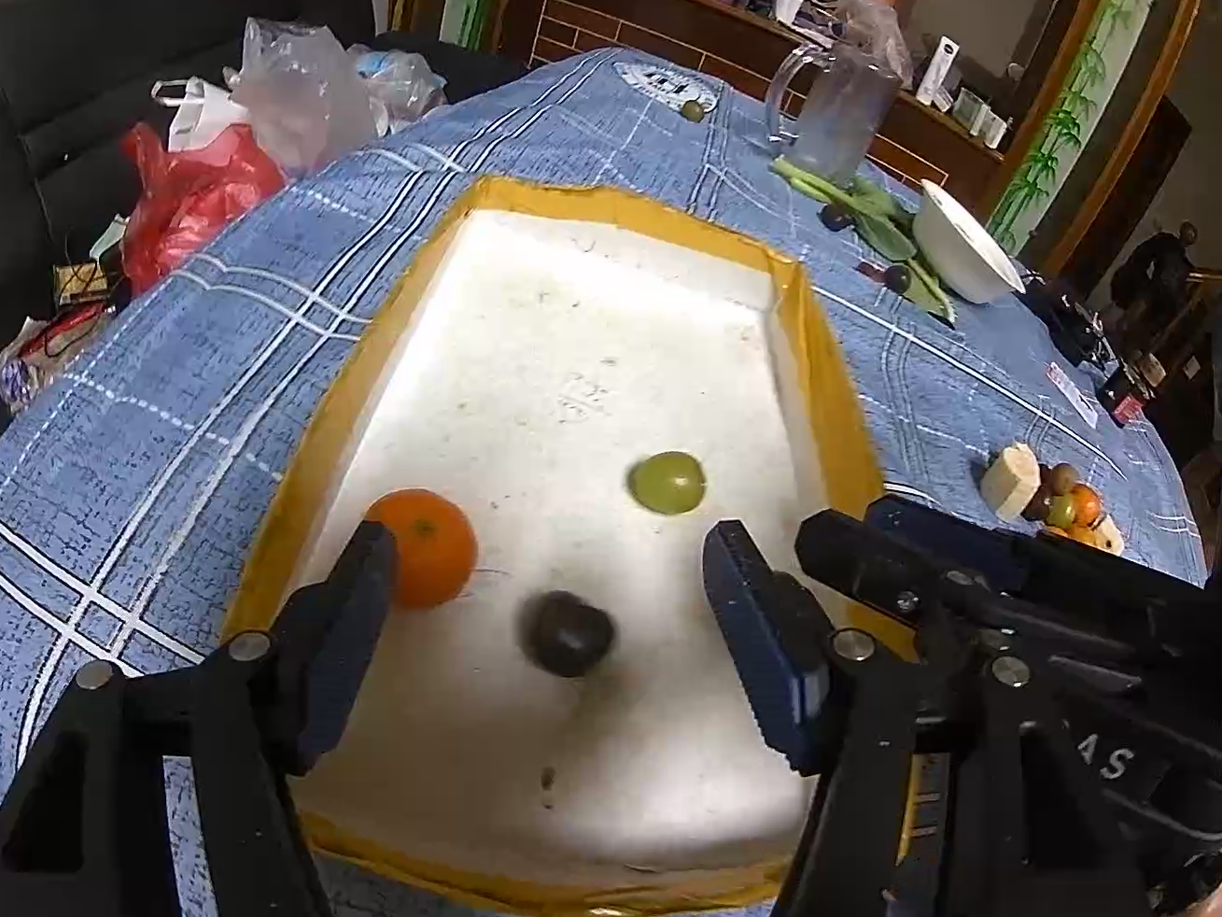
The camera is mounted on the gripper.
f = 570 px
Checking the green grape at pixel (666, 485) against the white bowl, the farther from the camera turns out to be the white bowl.
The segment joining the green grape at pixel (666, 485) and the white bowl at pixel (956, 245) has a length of 411 mm.
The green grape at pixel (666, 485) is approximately 29 mm in width.
